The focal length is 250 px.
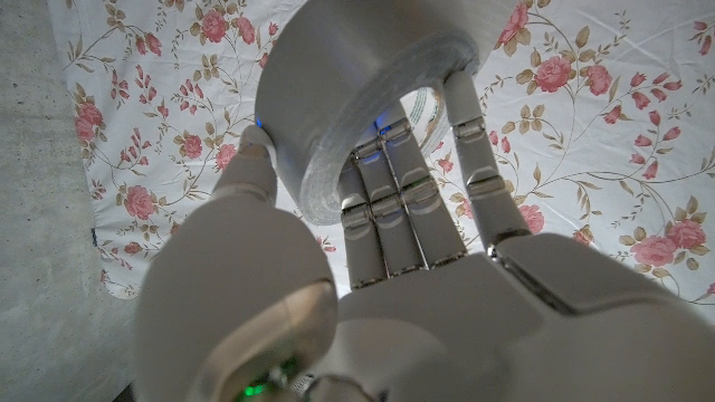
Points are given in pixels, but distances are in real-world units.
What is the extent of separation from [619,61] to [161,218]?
929mm

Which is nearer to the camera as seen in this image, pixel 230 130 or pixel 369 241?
pixel 369 241

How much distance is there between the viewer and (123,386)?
3.480 feet

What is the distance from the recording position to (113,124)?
570 mm

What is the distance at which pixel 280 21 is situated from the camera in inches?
17.69

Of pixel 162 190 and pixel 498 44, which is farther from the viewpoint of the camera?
pixel 162 190

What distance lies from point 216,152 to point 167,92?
0.493 feet

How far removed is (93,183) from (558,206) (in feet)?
3.379

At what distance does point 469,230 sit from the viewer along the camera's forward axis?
1.571ft

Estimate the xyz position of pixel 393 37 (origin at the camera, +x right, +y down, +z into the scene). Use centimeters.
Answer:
(1.4, -5.1, 8.2)

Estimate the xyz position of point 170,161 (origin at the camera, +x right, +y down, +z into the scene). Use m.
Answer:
(-0.412, -0.096, 0.565)

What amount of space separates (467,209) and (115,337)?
1.330 meters

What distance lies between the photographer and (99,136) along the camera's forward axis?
1.916ft

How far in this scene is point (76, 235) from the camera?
75.8 centimetres

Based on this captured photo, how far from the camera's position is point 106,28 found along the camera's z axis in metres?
0.513

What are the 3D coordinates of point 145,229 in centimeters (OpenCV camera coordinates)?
(-51.4, 5.1, 62.1)

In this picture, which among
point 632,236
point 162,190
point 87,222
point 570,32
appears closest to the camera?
point 570,32

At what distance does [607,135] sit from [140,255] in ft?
3.332

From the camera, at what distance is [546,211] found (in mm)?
447

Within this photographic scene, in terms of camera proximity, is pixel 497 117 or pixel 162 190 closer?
pixel 497 117

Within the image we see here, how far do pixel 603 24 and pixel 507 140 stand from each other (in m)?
0.191

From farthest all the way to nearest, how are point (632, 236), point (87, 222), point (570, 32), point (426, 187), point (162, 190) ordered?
point (87, 222), point (162, 190), point (632, 236), point (570, 32), point (426, 187)

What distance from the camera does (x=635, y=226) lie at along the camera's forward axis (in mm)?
429
